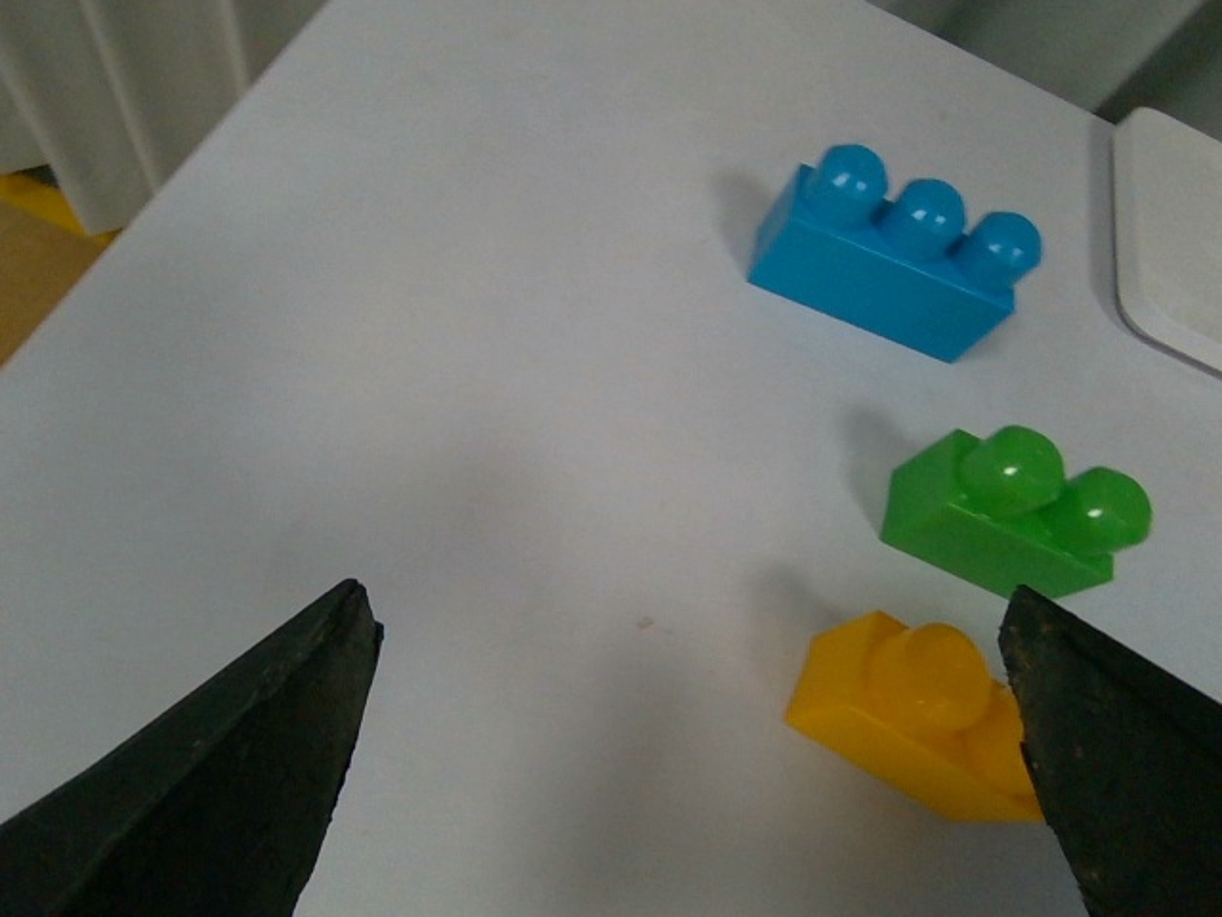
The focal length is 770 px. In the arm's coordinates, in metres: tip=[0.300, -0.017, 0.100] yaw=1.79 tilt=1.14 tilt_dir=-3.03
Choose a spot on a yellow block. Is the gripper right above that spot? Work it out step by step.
Yellow block: at (911, 711)
Spot straight below the gripper: (524, 796)
Offset right in the picture ≈ 0.087 m
Offset up in the picture ≈ 0.015 m
Picture right, in the arm's axes = (cos(yaw), sin(yaw)) = (cos(1.79), sin(1.79)) = (-0.217, 0.976)
Picture up, in the arm's axes = (-sin(yaw), cos(yaw)) = (-0.976, -0.217)
Move = offset right × picture right + offset up × picture up = 0.087 × (-0.217, 0.976) + 0.015 × (-0.976, -0.217) = (-0.034, 0.082) m
New position = tip + move = (0.300, -0.017) + (-0.034, 0.082) = (0.266, 0.065) m
Length of the move = √((-0.034)² + 0.082²) = 0.089 m
Lined up (within 0.02 m)? 0.089 ≥ 0.02, so no
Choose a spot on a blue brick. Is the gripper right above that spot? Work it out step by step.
Blue brick: at (896, 260)
Spot straight below the gripper: (524, 796)
Offset right in the picture ≈ 0.111 m
Offset up in the picture ≈ 0.178 m
Picture right, in the arm's axes = (cos(yaw), sin(yaw)) = (cos(1.79), sin(1.79)) = (-0.217, 0.976)
Picture up, in the arm's axes = (-sin(yaw), cos(yaw)) = (-0.976, -0.217)
Move = offset right × picture right + offset up × picture up = 0.111 × (-0.217, 0.976) + 0.178 × (-0.976, -0.217) = (-0.198, 0.070) m
New position = tip + move = (0.300, -0.017) + (-0.198, 0.070) = (0.102, 0.053) m
Length of the move = √((-0.198)² + 0.070²) = 0.210 m
Lined up (within 0.02 m)? 0.210 ≥ 0.02, so no
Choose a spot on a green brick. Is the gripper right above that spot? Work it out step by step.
Green brick: at (1012, 507)
Spot straight below the gripper: (524, 796)
Offset right in the picture ≈ 0.136 m
Offset up in the picture ≈ 0.081 m
Picture right, in the arm's axes = (cos(yaw), sin(yaw)) = (cos(1.79), sin(1.79)) = (-0.217, 0.976)
Picture up, in the arm's axes = (-sin(yaw), cos(yaw)) = (-0.976, -0.217)
Move = offset right × picture right + offset up × picture up = 0.136 × (-0.217, 0.976) + 0.081 × (-0.976, -0.217) = (-0.109, 0.115) m
New position = tip + move = (0.300, -0.017) + (-0.109, 0.115) = (0.191, 0.098) m
Length of the move = √((-0.109)² + 0.115²) = 0.158 m
Lined up (within 0.02 m)? 0.158 ≥ 0.02, so no
